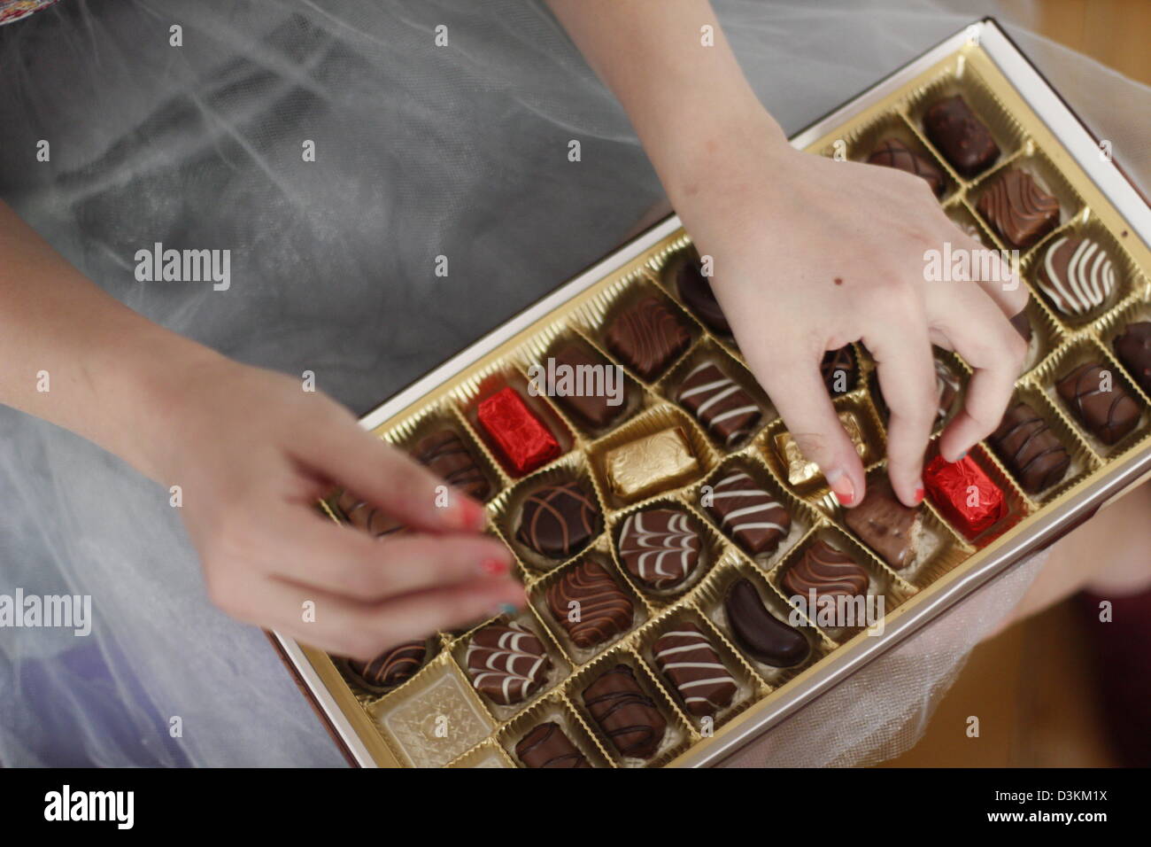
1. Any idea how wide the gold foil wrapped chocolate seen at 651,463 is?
About 1.8 centimeters
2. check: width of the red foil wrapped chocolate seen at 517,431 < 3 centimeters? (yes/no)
Yes
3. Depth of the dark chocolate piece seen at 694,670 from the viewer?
About 42.4 centimeters
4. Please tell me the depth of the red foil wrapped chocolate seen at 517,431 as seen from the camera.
About 43.6 centimeters
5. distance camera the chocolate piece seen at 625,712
About 41.7 centimeters
